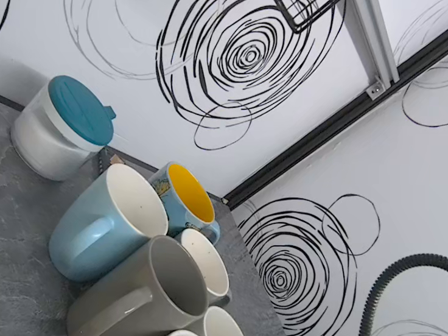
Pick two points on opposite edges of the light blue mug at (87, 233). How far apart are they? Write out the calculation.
Actual size ≈ 11.9 cm
Edges: (51, 258), (153, 189)
Size in the image = √((153 - 51)² + (258 - 189)²) = 123 px
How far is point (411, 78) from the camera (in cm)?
82.2
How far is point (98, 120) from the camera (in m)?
0.469
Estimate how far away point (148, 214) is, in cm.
41.4
